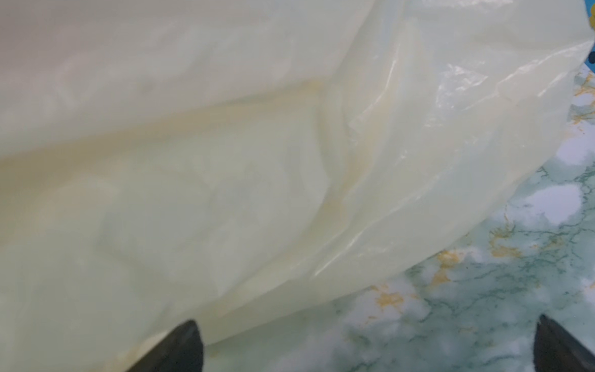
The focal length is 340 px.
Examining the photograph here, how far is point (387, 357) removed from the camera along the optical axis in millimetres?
159

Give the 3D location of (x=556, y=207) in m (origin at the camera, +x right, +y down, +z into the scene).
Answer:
(0.158, 0.013, 0.184)

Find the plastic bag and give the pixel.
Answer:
[168,58]

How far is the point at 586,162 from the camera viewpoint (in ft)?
0.647

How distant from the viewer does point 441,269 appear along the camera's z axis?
17.5 cm

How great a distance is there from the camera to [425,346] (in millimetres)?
158

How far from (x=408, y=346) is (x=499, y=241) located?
0.076 meters

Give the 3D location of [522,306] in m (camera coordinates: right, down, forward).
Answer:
(0.113, 0.057, 0.160)

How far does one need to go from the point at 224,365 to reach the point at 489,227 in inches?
5.89

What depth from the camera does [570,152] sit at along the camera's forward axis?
204 mm

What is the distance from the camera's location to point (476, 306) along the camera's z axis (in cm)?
16.3

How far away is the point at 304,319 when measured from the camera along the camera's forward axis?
0.173 metres

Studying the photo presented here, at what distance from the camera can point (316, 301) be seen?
17.5 centimetres

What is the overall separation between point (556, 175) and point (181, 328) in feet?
0.730

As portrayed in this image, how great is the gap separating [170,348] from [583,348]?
9.5cm
